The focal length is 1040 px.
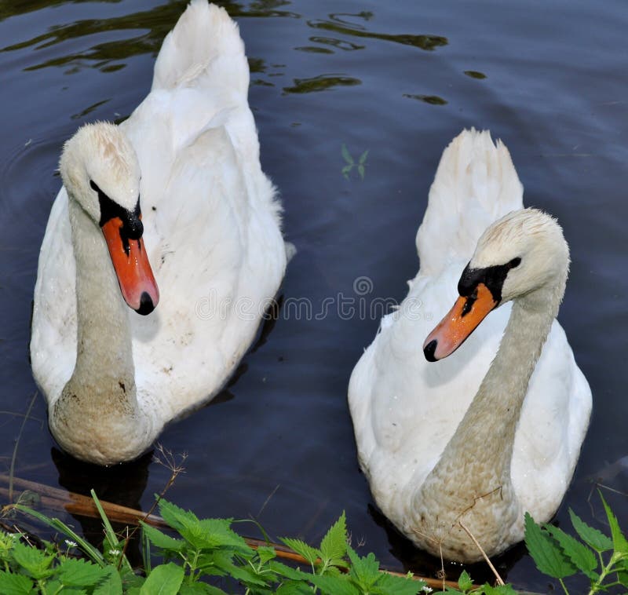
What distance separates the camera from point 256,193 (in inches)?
332

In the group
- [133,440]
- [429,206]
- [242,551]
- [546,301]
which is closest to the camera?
[242,551]

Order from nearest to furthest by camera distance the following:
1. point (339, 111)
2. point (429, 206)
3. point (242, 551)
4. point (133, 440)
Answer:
point (242, 551) < point (133, 440) < point (429, 206) < point (339, 111)

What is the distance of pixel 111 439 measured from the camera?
21.1ft

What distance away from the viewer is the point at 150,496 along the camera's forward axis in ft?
21.5

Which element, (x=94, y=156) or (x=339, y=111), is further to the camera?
(x=339, y=111)

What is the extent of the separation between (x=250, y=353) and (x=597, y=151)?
4097 mm

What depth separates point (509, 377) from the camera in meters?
5.56

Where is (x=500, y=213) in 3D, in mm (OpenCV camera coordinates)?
(1336, -599, 7438)

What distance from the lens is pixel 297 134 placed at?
32.7ft

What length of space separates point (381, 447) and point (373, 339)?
1.60 metres

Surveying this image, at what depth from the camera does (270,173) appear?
31.3 feet

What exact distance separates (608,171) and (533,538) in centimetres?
574

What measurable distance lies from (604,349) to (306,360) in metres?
2.23

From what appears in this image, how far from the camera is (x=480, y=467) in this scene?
5707mm

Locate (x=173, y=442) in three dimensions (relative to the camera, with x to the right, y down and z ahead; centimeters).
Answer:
(-95, 97, 697)

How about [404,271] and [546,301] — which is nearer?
[546,301]

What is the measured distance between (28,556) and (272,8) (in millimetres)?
8816

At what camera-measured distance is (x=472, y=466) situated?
5.71 metres

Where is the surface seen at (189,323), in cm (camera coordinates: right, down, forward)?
(-84, 18, 699)

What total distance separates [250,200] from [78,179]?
260cm

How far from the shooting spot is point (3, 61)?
35.3 ft

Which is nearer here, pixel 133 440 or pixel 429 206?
pixel 133 440
